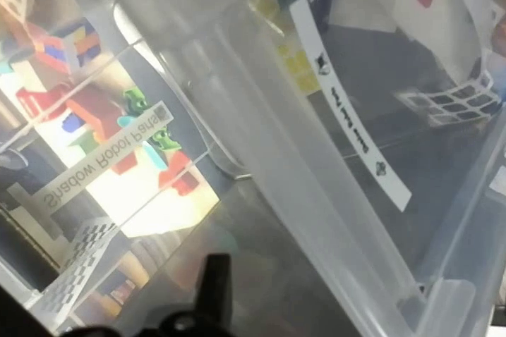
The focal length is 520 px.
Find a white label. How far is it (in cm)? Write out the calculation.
Pixel: (392, 185)
Edges: (291, 4), (402, 210)
Span in pixels = √((402 - 291)² + (210 - 4)²) = 234 px
Actual span ≈ 9.3 cm
Depth = focal length × actual span / span in pixels = 520 × 9.3 / 234 = 20.7 cm
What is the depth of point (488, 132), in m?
0.277
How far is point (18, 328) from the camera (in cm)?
15.3
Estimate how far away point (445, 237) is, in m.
0.213
